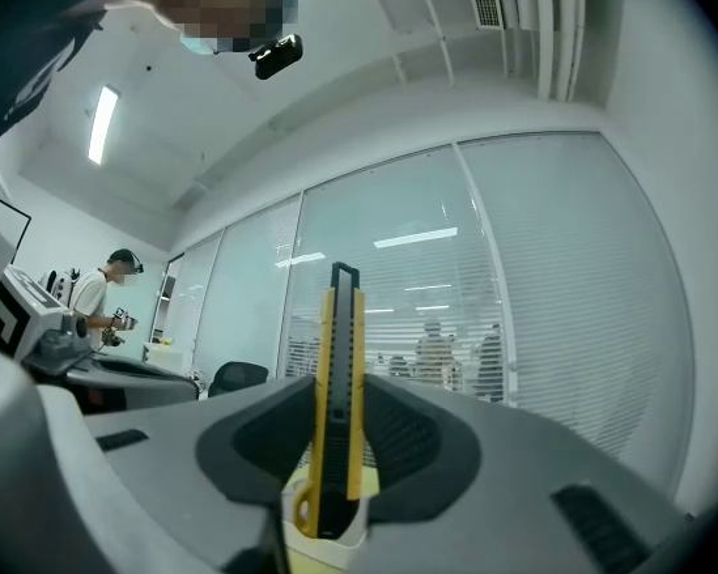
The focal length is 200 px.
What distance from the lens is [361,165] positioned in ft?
3.75

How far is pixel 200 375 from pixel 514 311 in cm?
191.4

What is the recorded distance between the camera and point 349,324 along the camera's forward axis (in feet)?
0.39

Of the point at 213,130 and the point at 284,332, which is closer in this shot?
the point at 284,332

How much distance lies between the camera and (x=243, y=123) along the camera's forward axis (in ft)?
4.84

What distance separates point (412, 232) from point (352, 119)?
1.29m

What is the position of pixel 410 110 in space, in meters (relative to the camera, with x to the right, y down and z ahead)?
(0.407, -1.297, 1.149)

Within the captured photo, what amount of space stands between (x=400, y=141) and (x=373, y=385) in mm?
1423

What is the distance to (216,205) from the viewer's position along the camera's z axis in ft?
6.56

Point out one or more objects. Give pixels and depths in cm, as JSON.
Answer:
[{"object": "utility knife", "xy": [339, 394], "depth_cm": 10.6}]

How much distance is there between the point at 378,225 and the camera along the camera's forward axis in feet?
3.25

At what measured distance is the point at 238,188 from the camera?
6.049ft

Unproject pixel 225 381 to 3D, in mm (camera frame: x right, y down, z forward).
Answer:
(-699, 512, 860)

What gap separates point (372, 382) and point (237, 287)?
60.08 inches

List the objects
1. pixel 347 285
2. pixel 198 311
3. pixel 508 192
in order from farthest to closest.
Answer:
pixel 198 311 > pixel 508 192 > pixel 347 285

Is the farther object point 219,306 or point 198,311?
point 198,311

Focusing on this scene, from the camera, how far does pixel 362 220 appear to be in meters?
1.04

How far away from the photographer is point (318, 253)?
109.6 cm
